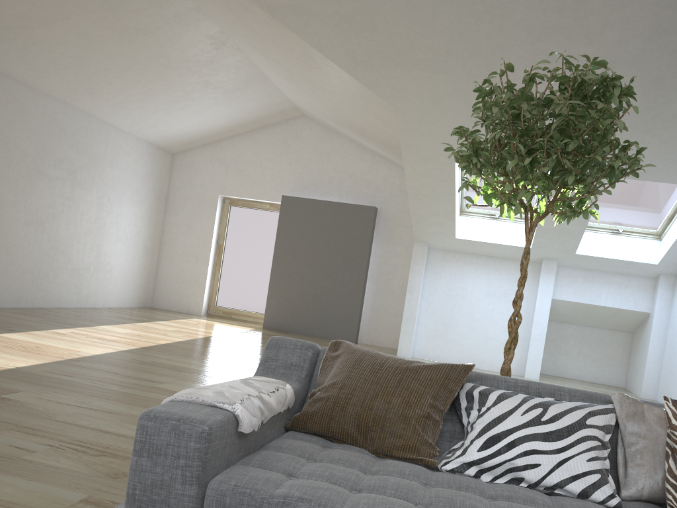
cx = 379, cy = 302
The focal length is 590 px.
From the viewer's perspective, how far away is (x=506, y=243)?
26.7 ft

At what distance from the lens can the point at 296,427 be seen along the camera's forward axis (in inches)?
78.0

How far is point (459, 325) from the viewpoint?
8.66 m

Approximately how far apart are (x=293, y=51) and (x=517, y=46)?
2345 millimetres

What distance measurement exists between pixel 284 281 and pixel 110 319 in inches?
111

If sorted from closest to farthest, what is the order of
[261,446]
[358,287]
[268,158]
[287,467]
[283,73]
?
1. [287,467]
2. [261,446]
3. [283,73]
4. [358,287]
5. [268,158]

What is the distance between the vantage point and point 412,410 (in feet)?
6.24

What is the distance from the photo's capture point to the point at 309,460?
176cm

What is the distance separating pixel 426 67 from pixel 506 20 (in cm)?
89

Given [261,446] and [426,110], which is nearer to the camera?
[261,446]

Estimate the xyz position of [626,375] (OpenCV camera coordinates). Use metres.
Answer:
(3.80, 1.11, 9.01)

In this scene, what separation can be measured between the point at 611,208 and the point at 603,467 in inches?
251

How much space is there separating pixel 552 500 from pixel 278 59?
6338 mm

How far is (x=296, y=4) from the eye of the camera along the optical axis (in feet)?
16.3

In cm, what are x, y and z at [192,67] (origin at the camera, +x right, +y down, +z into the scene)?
(-243, -307, 764)

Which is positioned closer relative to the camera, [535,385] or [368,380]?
[368,380]

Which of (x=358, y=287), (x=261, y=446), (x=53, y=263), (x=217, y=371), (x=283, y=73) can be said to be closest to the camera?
(x=261, y=446)

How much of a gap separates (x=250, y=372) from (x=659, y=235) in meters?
5.66

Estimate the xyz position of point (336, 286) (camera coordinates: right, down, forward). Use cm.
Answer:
(-70, -27, 957)

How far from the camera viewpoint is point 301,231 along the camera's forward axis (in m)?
9.69

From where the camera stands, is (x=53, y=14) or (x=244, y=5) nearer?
(x=244, y=5)

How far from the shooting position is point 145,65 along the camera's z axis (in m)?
7.36

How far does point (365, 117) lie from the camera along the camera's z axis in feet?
23.8
